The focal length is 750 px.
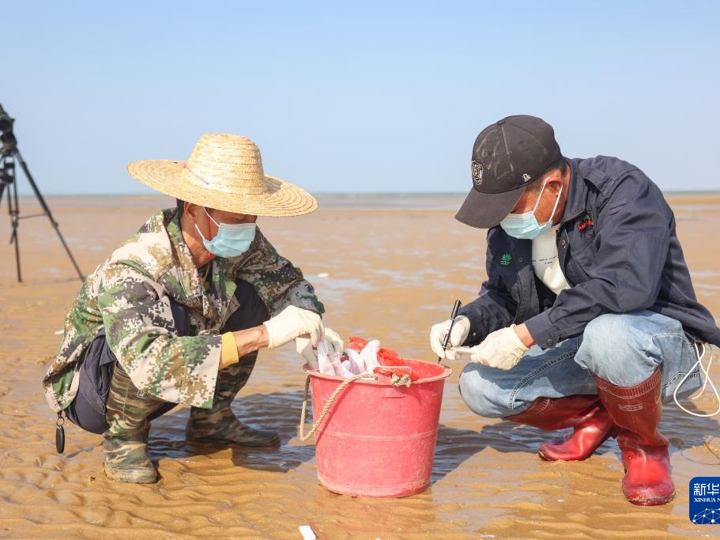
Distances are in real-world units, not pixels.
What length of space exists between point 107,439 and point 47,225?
17.5 metres

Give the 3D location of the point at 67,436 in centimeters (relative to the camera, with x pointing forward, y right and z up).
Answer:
(372, -145, -83)

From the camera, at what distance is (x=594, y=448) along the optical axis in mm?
3406

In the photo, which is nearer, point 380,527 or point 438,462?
point 380,527

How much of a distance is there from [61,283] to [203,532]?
7.10 meters

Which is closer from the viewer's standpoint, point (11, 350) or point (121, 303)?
point (121, 303)

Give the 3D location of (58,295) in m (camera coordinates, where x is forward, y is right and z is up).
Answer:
(8.21, -3.30, -0.28)

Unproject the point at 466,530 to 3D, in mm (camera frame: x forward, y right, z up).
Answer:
(2719, 383, -938)

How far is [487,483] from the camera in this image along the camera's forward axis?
3.19 meters

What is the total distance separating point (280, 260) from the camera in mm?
3602

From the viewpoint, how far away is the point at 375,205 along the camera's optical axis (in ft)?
120

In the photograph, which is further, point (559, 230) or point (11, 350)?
point (11, 350)

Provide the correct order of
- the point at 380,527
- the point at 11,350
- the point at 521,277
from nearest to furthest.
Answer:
the point at 380,527
the point at 521,277
the point at 11,350

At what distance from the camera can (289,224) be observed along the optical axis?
61.1 feet

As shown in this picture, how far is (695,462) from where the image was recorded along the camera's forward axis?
11.0ft

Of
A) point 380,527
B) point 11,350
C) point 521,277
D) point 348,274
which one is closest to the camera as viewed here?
point 380,527

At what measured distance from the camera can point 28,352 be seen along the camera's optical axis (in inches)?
218

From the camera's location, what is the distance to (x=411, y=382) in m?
2.79

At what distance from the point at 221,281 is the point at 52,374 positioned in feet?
2.68

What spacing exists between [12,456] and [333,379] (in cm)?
165

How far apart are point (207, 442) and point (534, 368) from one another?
161 cm

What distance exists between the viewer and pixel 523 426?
3964 millimetres

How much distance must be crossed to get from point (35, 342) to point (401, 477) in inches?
157
